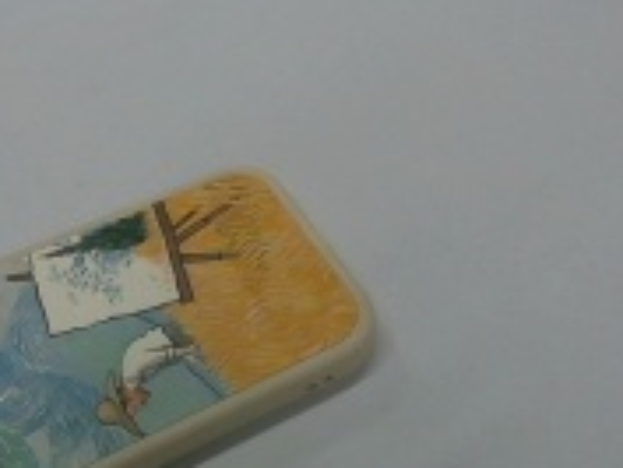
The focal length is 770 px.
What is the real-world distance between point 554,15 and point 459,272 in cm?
14.3

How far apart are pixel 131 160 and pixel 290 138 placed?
0.182 ft

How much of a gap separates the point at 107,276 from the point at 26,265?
0.084 feet

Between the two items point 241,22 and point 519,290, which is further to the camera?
point 241,22

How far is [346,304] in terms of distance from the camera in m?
0.203

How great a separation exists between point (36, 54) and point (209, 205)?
134 mm

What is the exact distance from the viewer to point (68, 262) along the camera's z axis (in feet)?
0.710

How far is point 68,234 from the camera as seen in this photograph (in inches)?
8.83

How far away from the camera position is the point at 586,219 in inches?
9.23

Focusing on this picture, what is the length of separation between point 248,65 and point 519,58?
103 mm

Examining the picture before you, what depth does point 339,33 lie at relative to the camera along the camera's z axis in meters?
0.310

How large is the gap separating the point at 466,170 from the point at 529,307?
0.057m

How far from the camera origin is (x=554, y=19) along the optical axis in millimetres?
308

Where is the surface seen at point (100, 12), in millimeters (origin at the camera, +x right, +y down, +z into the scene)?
(-93, -97, 332)

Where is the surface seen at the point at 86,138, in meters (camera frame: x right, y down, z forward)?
(-0.081, -0.034, 0.272)

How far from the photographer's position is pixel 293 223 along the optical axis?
22.4 cm

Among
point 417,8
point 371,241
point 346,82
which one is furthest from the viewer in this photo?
point 417,8

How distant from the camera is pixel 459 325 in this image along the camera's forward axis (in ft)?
0.690

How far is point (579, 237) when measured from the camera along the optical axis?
230 millimetres

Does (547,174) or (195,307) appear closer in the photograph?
(195,307)

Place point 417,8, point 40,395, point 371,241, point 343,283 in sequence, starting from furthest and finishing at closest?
1. point 417,8
2. point 371,241
3. point 343,283
4. point 40,395

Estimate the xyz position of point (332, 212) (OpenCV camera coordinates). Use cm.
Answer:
(0.6, -0.7, 24.2)

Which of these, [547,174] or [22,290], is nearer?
[22,290]
